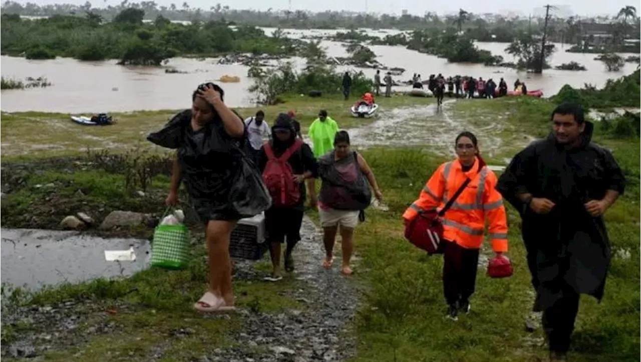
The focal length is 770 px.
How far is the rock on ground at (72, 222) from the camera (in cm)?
962.5
